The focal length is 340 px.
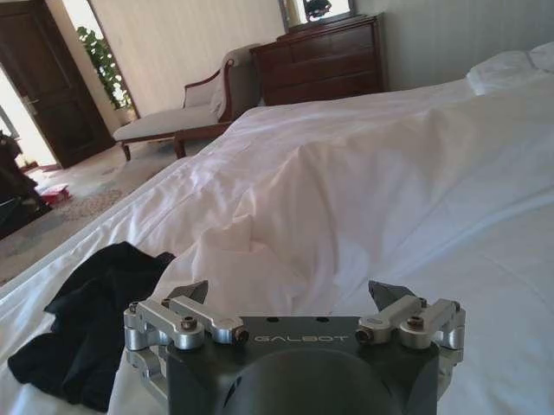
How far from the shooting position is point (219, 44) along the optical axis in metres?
3.69

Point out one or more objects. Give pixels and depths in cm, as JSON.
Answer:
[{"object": "clothes", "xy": [91, 332], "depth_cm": 51.0}]

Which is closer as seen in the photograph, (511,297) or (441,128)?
(511,297)

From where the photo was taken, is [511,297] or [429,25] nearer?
[511,297]

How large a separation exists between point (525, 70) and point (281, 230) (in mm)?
1320

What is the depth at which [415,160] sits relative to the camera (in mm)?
416

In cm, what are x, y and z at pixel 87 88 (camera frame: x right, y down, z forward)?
(-265.7, -174.9, 484.8)

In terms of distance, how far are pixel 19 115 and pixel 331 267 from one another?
17.186 ft

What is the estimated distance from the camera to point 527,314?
32.3 cm

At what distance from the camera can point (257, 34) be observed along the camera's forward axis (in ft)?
11.45

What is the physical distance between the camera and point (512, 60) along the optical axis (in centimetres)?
130.5

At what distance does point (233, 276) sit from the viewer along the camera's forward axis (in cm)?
29.4

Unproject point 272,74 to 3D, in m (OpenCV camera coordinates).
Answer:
(0.001, -1.272, 3.180)

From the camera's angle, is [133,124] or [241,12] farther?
[133,124]

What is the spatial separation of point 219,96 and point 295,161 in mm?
3245

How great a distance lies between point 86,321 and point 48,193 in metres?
3.57

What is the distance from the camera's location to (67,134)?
4.62 meters

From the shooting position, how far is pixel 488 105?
453 mm
